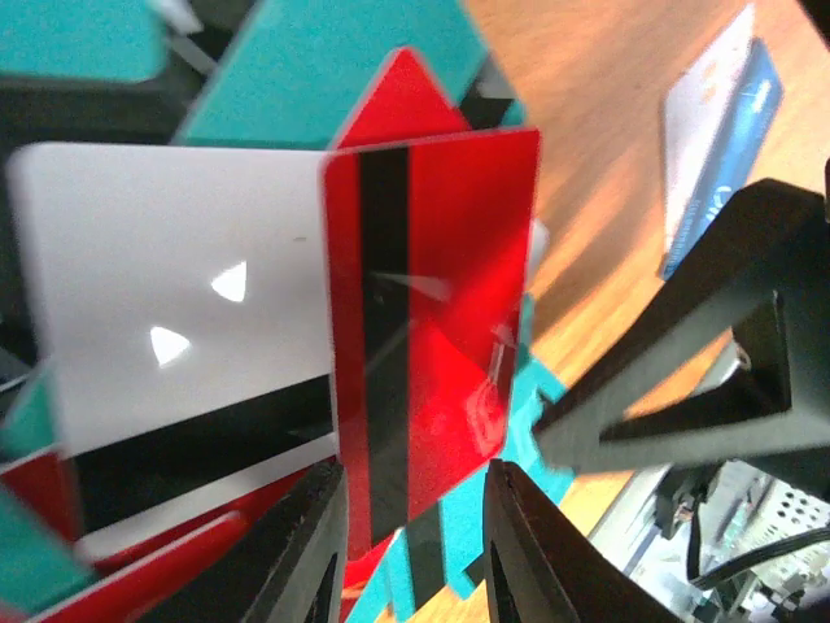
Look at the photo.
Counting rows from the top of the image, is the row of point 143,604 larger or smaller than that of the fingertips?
larger
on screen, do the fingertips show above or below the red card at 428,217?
below
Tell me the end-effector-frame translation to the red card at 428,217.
0.1 inches to the right; 1.9 inches up; 0.6 inches forward
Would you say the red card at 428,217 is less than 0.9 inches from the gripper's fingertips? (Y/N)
N
